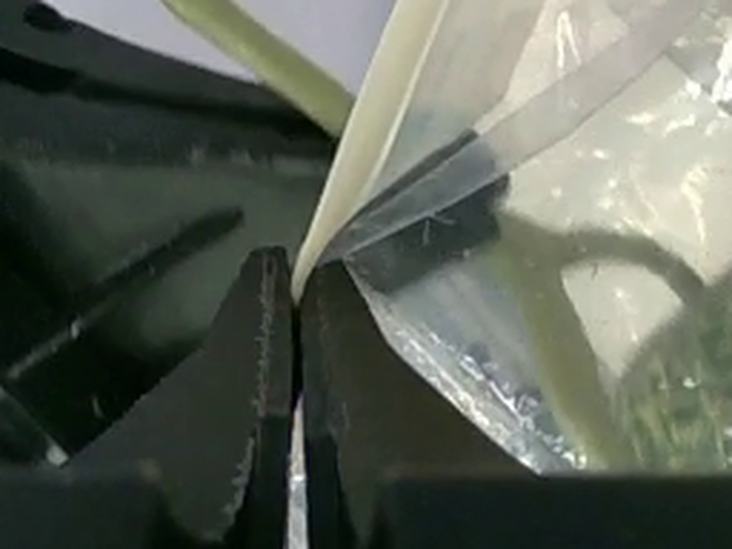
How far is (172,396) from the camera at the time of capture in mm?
96

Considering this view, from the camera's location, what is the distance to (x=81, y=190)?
0.167 m

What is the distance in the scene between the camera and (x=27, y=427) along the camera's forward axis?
179 millimetres

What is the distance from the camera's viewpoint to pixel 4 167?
169 millimetres

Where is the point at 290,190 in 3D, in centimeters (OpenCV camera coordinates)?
(-1.1, -1.2, 15.9)

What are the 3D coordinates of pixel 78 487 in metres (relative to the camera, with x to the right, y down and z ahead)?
(-0.009, 0.006, 0.035)

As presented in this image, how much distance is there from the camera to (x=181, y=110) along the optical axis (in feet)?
0.565

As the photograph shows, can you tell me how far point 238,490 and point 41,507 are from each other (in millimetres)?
39

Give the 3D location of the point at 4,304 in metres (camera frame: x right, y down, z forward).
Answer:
(-0.058, 0.005, 0.178)

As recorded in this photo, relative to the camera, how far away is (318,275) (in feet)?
0.430

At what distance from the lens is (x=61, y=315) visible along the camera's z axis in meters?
0.180

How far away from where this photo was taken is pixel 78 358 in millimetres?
183

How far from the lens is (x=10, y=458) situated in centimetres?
18.7
